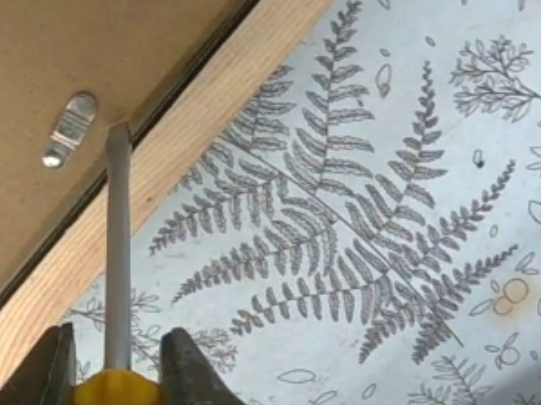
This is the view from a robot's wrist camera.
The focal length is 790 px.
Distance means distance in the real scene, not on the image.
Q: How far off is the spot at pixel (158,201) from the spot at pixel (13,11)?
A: 6.3 cm
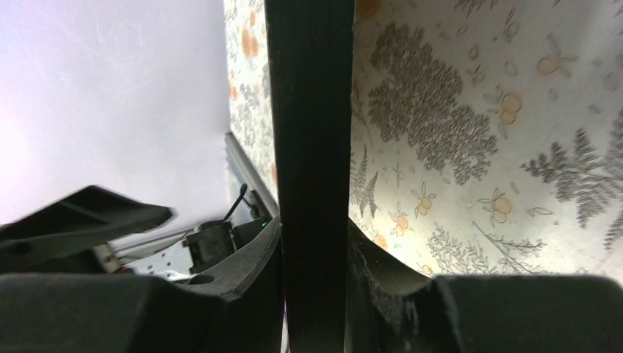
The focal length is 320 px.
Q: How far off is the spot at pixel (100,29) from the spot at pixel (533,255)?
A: 69.2 cm
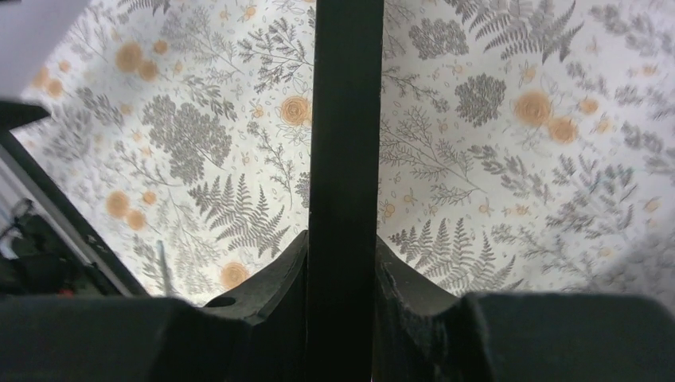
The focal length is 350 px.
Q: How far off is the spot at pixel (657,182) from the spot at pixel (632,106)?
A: 8.7 cm
